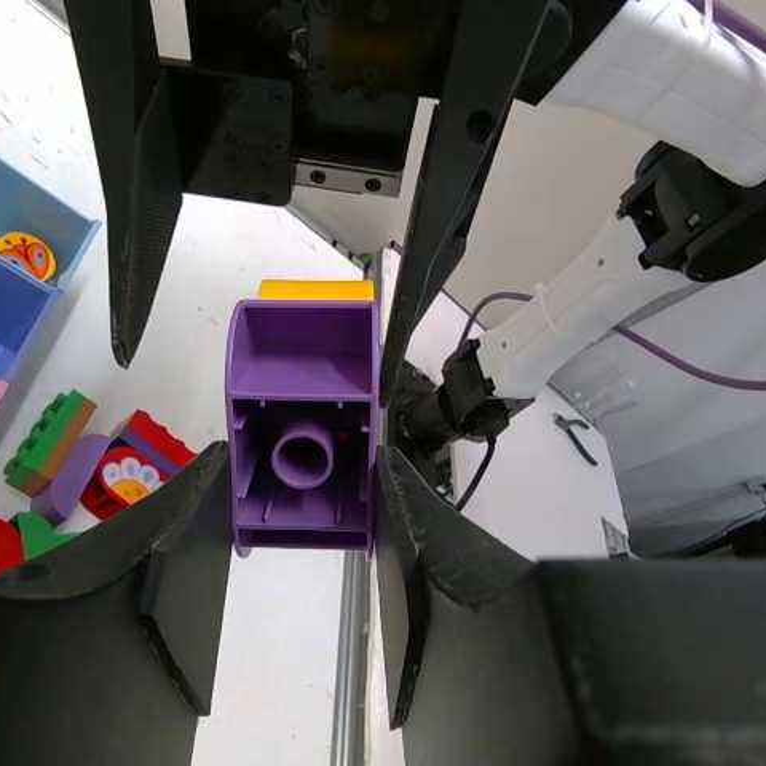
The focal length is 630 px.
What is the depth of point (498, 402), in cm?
60.5
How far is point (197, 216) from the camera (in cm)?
62.9
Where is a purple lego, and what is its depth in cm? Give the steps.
Pixel: (300, 367)
Opposite edges: (302, 300), (302, 546)
Span in pixels = 546 - 300 = 246 px
Real span ≈ 5.7 cm
Distance = focal length * real span / span in pixels = 630 * 5.7 / 246 = 14.6 cm
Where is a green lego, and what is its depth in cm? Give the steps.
Pixel: (42, 454)
Opposite edges: (17, 488), (82, 395)
Span in pixels = sqrt((82 - 17)^2 + (488 - 395)^2) = 113 px
Real span ≈ 6.9 cm
Distance = focal length * real span / span in pixels = 630 * 6.9 / 113 = 38.5 cm
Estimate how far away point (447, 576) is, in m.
0.072
